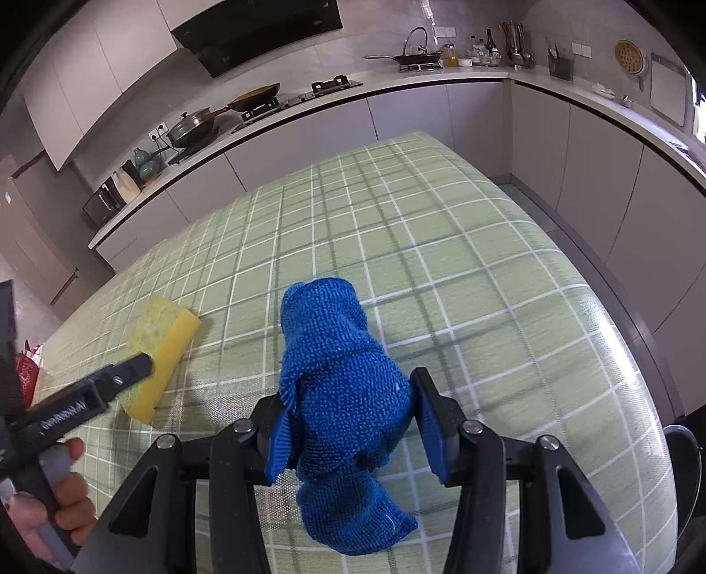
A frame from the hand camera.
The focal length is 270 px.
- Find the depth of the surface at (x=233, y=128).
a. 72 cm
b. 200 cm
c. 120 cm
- c
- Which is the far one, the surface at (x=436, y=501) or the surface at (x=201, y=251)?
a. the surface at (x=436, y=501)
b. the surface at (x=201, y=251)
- b
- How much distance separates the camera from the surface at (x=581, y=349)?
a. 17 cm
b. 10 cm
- b
